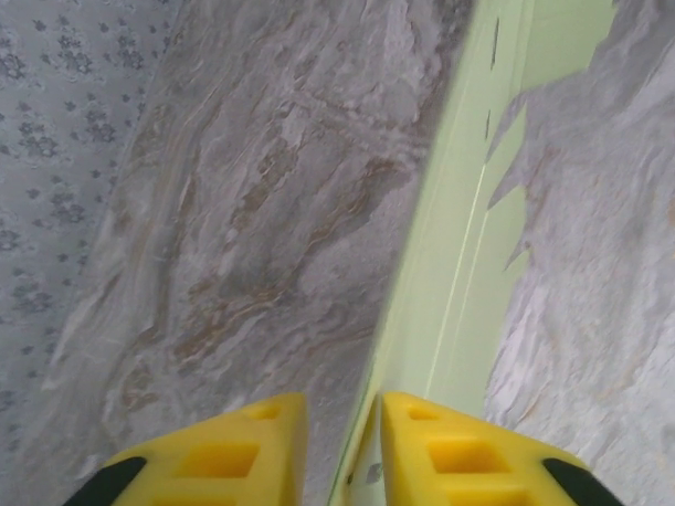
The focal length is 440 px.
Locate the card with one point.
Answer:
[464, 286]

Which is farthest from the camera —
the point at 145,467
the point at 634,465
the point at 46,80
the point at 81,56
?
the point at 81,56

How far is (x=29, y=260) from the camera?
499mm

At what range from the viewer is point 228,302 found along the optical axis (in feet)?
1.540

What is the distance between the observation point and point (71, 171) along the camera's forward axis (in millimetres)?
534

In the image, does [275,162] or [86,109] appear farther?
[86,109]

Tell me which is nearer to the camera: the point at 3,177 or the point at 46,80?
the point at 3,177

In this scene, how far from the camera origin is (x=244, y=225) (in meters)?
0.493

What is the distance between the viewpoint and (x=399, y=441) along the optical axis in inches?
2.68

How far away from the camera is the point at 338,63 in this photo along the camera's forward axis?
0.524 m

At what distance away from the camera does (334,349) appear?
421 millimetres

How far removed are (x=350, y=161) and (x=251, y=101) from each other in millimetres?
169

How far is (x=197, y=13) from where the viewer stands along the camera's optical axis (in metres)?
0.627

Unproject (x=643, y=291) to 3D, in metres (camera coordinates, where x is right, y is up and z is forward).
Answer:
(0.256, -0.032, 0.359)

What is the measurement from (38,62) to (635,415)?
2.226ft

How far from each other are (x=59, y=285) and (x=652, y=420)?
2.075 ft

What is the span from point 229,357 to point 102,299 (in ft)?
0.634

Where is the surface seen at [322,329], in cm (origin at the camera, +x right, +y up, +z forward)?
(-1.5, -7.6, 43.0)
